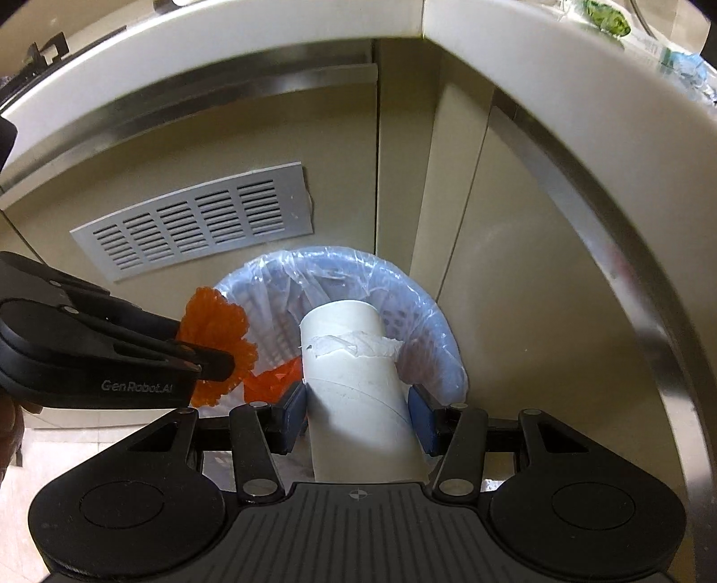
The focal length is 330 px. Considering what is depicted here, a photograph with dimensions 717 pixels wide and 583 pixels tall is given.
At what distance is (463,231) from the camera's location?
0.221 m

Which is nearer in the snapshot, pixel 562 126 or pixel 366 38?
pixel 562 126

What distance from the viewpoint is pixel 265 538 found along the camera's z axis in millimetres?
44

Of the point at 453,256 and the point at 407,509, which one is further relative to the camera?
the point at 453,256

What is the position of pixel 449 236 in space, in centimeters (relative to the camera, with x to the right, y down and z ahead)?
(7.5, -5.5, 24.6)

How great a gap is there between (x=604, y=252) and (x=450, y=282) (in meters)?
0.173

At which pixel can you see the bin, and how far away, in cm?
[429, 314], 27.7 cm

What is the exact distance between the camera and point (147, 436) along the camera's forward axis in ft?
0.233

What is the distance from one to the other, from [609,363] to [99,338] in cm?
18.3

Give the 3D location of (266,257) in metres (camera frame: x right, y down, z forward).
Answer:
(-0.078, -0.049, 0.310)

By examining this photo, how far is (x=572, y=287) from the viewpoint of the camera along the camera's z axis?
0.380 feet

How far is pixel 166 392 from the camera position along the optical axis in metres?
0.115

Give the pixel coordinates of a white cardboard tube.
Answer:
(353, 372)

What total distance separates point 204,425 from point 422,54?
23.6cm

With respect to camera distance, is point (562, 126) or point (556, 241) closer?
point (562, 126)

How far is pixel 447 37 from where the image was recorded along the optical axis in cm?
12.0

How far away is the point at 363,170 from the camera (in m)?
0.254

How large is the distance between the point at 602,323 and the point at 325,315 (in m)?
0.127

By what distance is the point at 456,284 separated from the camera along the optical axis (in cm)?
25.1
